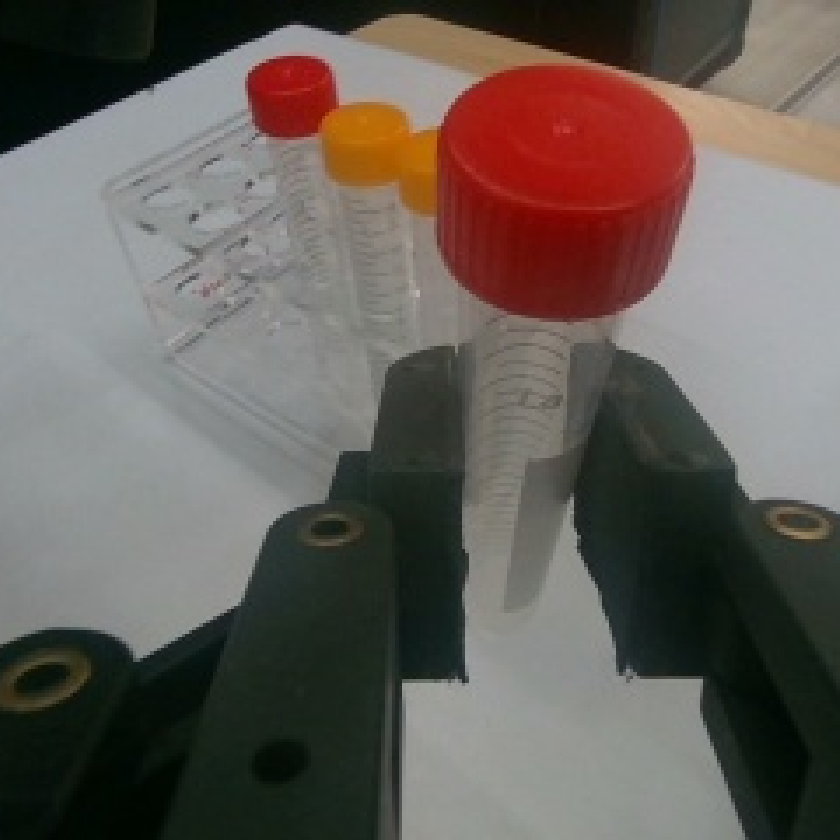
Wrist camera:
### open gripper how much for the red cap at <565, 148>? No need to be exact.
2 cm.

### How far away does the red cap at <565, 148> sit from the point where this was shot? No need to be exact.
6 cm.

